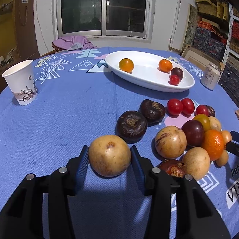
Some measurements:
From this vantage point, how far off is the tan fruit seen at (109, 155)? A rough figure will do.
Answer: about 10cm
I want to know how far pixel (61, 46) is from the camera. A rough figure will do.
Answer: about 79cm
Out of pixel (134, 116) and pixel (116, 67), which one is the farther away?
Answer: pixel (116, 67)
